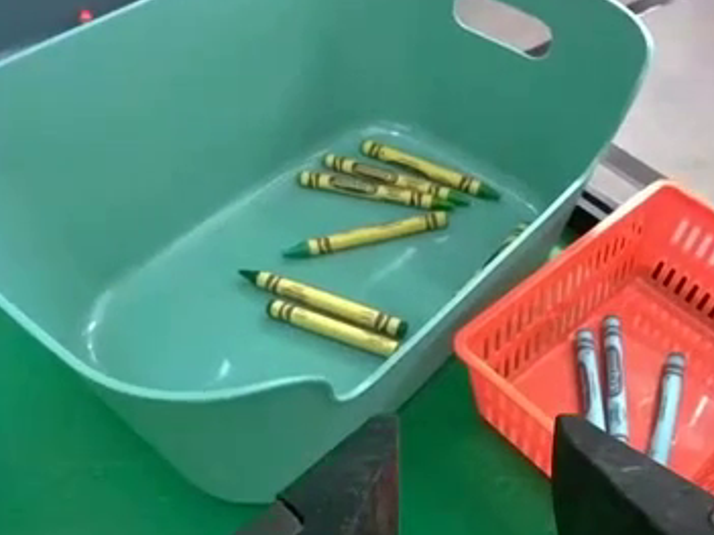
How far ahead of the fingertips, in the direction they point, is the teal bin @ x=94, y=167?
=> Roughly 20.4 cm
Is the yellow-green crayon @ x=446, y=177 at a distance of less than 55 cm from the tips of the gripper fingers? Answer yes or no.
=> Yes
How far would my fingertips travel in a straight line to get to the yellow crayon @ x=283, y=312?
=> Roughly 23.1 cm
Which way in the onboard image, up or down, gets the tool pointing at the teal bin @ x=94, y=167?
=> Up
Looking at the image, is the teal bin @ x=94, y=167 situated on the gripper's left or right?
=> Left
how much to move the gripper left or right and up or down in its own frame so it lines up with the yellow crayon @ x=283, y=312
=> Left: 8.1 cm, then down: 4.6 cm
